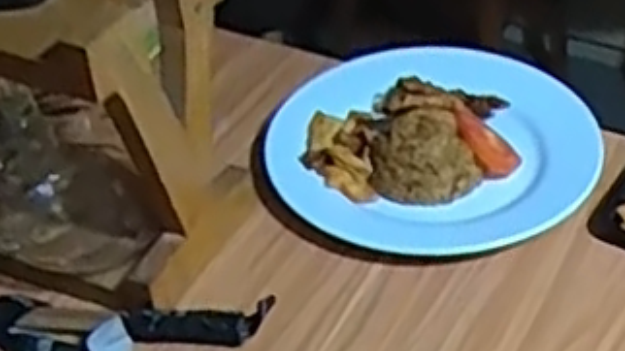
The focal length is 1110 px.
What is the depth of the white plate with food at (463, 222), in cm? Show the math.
Opposite edges: (261, 152), (605, 152)
True size ~ 26.5 cm
Apparent size = 605 - 261 = 344 px
Distance = focal length * true size / apparent size = 1110 * 26.5 / 344 = 85.5 cm
